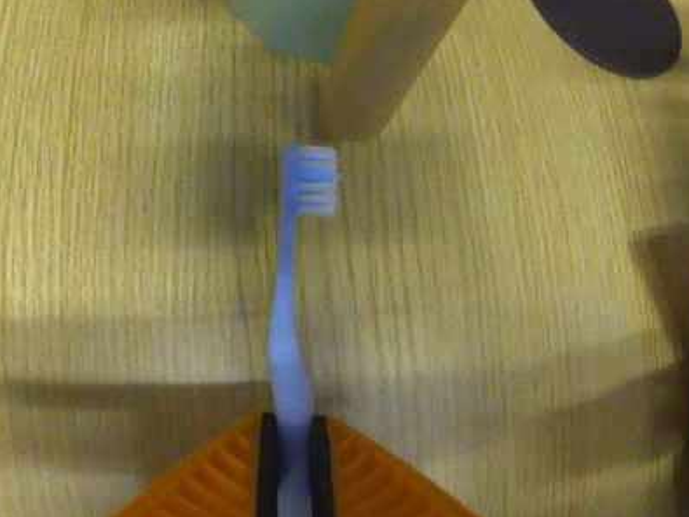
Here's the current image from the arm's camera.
- estimated 3D distance, pixel column 611, row 234 to pixel column 518, row 227 (millimetres): 46
- pixel column 611, row 234 depth (millimetres): 216
- estimated depth of pixel column 566, row 219 (millimetres): 213
- viewer distance to pixel column 637, row 318 (millimetres): 212
- estimated 3D distance, pixel column 25, row 105 to pixel column 491, row 467 (millimetres): 232
- 3D dist pixel column 637, row 318 to pixel column 628, row 306 (millimetres): 8
